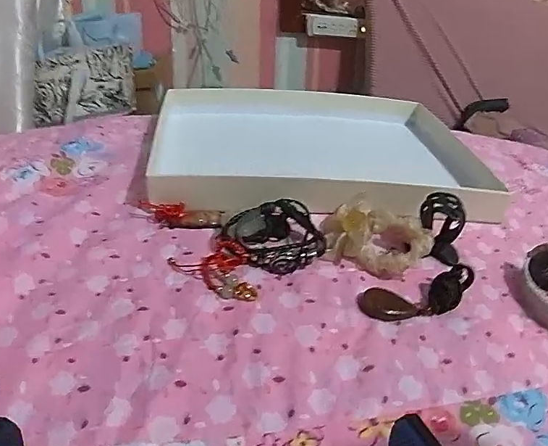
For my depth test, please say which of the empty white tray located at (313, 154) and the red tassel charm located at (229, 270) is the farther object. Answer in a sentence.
Between the empty white tray located at (313, 154) and the red tassel charm located at (229, 270), the greater distance from the camera belongs to the empty white tray.
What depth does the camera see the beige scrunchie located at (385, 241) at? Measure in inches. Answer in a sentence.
Seen from the camera, the beige scrunchie located at (385, 241) lies at a depth of 13.8 in.
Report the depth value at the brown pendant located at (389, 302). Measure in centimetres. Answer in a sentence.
The depth of the brown pendant located at (389, 302) is 27.8 cm.
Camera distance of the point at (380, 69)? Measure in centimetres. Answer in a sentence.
Along the camera's viewing axis, the point at (380, 69) is 116.4 cm out.
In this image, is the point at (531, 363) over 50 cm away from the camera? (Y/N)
N
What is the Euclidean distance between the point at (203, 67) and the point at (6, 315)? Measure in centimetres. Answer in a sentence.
The Euclidean distance from the point at (203, 67) to the point at (6, 315) measures 110.2 cm.
